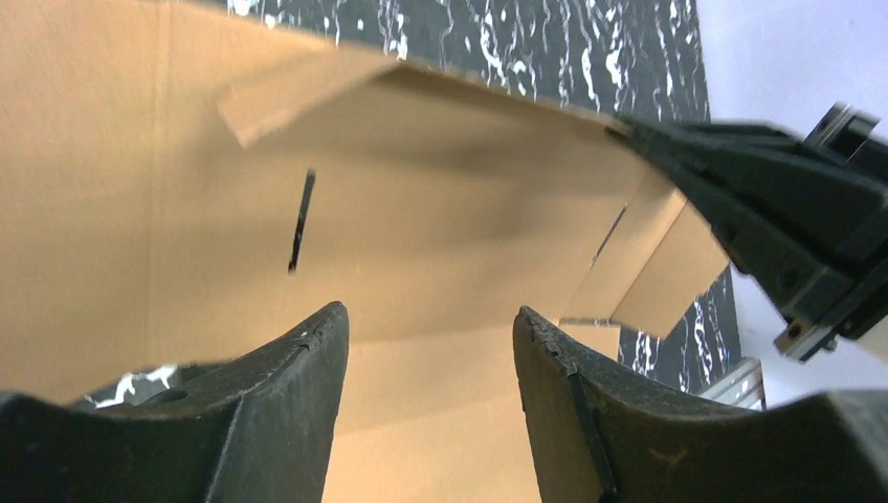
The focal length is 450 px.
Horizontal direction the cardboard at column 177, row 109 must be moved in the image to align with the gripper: right.
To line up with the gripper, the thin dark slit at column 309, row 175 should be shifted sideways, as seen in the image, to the right.
